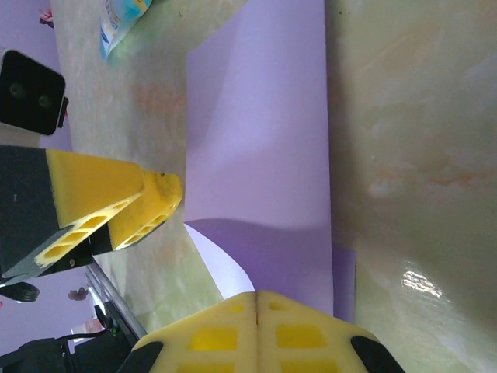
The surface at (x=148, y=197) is 1.2 inches above the table.
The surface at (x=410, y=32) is 0.0 inches above the table.
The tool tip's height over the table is 1.7 inches.
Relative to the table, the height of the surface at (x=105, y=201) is 2.6 inches.
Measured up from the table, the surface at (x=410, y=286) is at 0.0 inches.
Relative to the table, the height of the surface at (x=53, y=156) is 3.2 inches.
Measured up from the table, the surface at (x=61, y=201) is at 3.2 inches.
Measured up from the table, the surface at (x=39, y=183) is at 3.5 inches.
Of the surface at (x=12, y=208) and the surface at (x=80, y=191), the surface at (x=80, y=191) is lower.
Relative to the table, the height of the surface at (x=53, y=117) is 2.7 inches.
